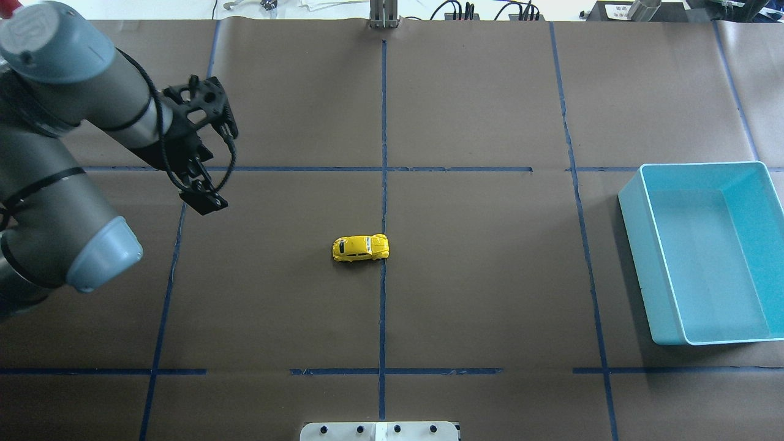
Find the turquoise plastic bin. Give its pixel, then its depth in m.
(706, 239), 0.839 m
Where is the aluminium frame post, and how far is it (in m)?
(383, 14), 0.990 m
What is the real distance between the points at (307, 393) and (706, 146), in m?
0.964
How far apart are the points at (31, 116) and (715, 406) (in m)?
1.044
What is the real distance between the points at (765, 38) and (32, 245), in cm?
145.7
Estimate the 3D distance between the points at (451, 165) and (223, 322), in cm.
54.1
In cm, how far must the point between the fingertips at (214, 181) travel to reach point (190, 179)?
11.0
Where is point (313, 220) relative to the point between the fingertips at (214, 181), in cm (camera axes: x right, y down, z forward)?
12.2, 6.2, 18.3
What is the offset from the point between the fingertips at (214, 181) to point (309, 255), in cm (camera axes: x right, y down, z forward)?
11.8, 12.8, 15.3
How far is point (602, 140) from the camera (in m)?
0.930
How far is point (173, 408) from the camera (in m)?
0.732
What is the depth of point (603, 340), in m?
0.781
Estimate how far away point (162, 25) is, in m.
1.034
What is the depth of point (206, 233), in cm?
84.5
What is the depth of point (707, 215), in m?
0.861
